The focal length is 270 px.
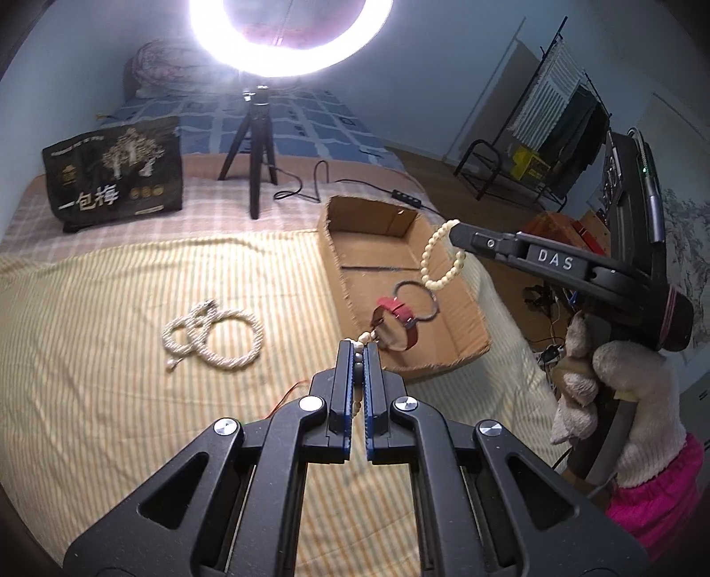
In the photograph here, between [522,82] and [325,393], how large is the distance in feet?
8.629

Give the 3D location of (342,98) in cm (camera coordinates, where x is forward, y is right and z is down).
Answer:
(145.1, -8.0, -113.9)

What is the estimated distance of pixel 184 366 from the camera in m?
0.224

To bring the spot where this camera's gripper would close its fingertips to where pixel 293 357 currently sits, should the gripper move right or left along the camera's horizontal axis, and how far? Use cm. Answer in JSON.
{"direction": "left", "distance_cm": 6.5}

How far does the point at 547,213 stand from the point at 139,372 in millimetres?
1893

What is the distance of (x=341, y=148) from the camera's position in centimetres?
71.9

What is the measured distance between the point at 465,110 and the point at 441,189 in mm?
792

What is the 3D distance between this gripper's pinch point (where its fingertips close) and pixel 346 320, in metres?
0.150

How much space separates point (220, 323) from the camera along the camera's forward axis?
269mm

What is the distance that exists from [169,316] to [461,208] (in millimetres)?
1645

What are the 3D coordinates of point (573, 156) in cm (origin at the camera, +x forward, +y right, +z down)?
(159.9, 186.1, -105.5)

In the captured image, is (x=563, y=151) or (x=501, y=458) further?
(x=563, y=151)

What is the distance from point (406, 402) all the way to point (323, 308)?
0.257 meters

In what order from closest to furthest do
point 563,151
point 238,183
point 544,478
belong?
point 544,478 < point 238,183 < point 563,151

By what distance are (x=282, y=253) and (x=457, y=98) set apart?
2013 millimetres

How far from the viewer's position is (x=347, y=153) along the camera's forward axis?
704mm

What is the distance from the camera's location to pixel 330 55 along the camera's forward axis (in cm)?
27.9

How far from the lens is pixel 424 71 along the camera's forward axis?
1399 mm

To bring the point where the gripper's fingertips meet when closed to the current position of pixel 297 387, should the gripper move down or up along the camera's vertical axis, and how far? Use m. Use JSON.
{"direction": "down", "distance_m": 0.073}

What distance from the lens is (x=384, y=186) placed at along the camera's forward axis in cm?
60.6

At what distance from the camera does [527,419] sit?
0.315m

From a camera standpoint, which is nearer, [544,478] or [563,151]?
[544,478]

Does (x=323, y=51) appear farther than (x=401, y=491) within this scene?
Yes

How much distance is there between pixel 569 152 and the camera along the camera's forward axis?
4.942ft

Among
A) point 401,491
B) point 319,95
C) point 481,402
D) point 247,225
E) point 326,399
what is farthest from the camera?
point 319,95

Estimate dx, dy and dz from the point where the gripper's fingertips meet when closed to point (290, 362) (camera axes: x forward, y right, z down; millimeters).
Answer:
(140, -67, 51)

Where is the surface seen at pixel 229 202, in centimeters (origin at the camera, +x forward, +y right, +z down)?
(39.9, -20.5, -12.6)
